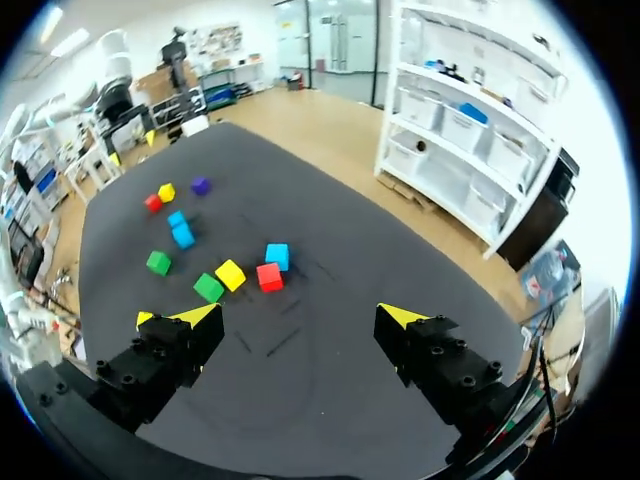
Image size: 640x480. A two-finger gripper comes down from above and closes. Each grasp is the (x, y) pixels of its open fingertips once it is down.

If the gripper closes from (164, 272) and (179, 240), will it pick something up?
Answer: No

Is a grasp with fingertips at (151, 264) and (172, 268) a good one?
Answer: Yes

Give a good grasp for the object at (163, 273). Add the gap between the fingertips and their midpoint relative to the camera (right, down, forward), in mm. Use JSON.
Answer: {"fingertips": [[159, 282], [168, 251]], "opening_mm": 67, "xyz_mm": [-259, 60, 317]}

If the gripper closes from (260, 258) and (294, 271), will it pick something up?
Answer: Yes

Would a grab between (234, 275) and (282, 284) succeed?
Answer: No

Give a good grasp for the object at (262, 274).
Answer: [[248, 269], [298, 277]]

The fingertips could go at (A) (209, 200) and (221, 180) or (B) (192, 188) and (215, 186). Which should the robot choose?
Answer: B

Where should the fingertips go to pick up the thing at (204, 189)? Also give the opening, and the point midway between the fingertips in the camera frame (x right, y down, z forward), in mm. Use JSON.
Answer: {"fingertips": [[195, 199], [209, 180]], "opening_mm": 71, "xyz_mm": [-246, -104, 452]}

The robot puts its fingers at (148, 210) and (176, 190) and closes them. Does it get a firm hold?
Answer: Yes

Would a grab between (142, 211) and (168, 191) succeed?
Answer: No

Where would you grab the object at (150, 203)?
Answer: [[149, 212], [176, 191]]

